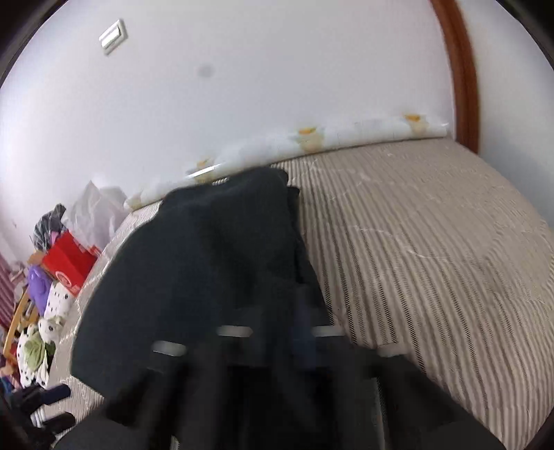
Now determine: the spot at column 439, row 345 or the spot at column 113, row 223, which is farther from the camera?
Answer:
The spot at column 113, row 223.
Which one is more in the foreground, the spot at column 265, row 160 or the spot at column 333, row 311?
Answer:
The spot at column 333, row 311.
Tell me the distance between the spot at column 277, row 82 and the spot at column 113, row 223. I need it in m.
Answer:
0.625 metres.
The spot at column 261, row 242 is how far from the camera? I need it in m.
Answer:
0.163 metres.
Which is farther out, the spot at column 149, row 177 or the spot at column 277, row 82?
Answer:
The spot at column 149, row 177.
